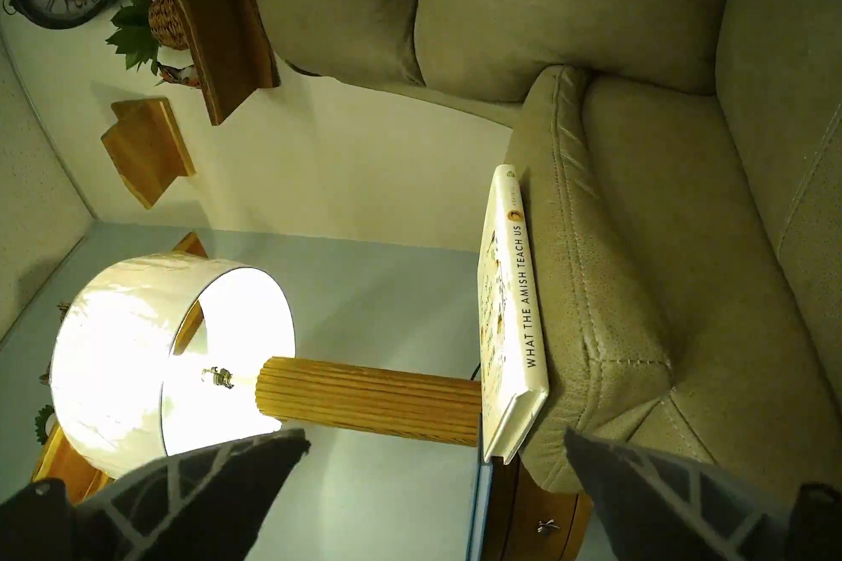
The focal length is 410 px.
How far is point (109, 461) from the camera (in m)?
0.639
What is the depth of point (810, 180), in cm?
19.1
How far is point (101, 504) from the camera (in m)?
0.065
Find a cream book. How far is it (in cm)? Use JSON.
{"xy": [513, 349], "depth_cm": 22.4}
